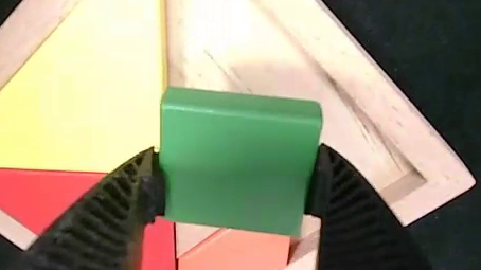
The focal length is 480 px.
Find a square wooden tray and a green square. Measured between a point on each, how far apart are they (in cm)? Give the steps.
Square wooden tray: at (312, 34), depth ≈ 12.6 cm
Green square: at (239, 161), depth ≈ 11.4 cm
Offset in the image plane ≈ 3.7 cm
Depth offset = 12.6 - 11.4 = 1.2 cm
Total distance = √(offset in the image plane² + depth offset²) = √(3.7² + 1.2²) = 3.9 cm
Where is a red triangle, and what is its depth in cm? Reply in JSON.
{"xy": [48, 193], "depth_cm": 15.3}
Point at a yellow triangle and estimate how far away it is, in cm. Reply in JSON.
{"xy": [90, 97], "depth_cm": 13.8}
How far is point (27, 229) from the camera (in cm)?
16.0
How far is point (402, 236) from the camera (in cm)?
9.7
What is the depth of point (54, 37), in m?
0.130
